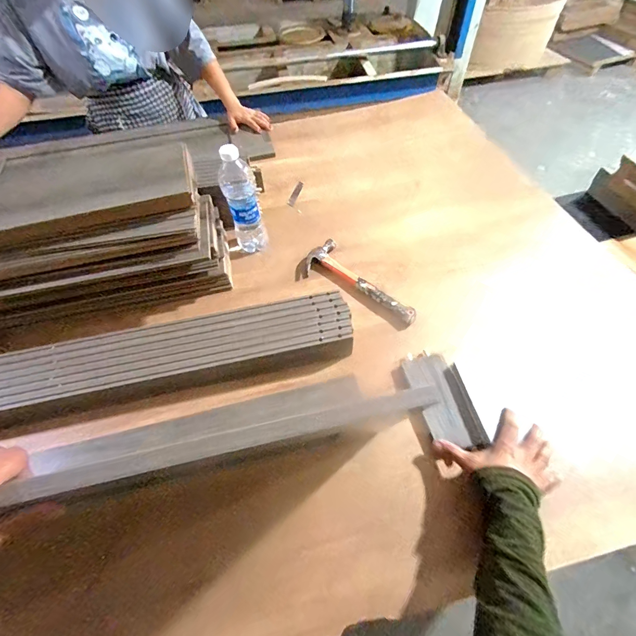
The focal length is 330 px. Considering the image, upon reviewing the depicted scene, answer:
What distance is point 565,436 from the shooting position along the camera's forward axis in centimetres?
52.5

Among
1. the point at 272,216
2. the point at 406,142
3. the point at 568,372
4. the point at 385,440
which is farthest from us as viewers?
the point at 406,142

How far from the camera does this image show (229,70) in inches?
83.54

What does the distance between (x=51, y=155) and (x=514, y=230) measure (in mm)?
1251

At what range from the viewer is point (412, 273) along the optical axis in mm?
738

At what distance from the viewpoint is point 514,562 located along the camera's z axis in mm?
338

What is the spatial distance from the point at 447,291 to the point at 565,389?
10.43 inches

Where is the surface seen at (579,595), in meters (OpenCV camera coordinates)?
(0.864, 0.915, 1.101)

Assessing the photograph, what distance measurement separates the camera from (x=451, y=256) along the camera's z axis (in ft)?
2.45

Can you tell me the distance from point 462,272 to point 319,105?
5.894ft

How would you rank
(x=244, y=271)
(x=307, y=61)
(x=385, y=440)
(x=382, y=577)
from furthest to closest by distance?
(x=307, y=61) → (x=244, y=271) → (x=385, y=440) → (x=382, y=577)

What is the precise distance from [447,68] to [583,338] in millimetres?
2060

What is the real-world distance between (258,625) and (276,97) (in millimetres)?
2271

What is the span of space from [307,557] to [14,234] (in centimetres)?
63.0

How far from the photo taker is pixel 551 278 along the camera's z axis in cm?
68.8

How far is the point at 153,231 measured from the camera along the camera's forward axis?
22.21 inches

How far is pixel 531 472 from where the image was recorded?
43.8cm

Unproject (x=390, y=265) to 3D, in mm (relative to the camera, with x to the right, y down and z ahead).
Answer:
(163, -118, 751)

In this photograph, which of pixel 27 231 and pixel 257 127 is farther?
pixel 257 127

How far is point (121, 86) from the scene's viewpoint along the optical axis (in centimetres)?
99.9

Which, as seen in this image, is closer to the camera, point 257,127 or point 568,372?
point 568,372

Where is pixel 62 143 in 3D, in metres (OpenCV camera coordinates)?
(-0.750, -0.512, 0.978)

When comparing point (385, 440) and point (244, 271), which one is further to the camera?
point (244, 271)
